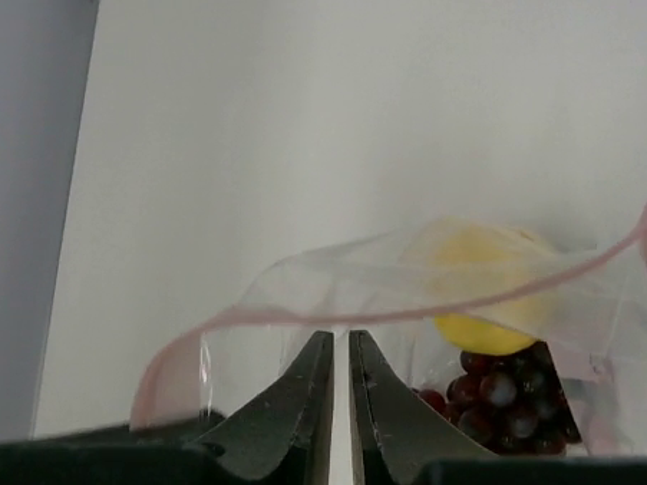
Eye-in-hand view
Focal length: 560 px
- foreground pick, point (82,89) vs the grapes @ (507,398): The grapes @ (507,398).
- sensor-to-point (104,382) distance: 57.6 cm.
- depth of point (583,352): 32.9 cm.
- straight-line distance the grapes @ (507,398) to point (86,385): 45.3 cm.
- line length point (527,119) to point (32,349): 63.2 cm.
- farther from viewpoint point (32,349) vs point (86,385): Point (32,349).
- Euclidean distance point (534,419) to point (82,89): 69.5 cm.
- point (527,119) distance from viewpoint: 40.0 cm.
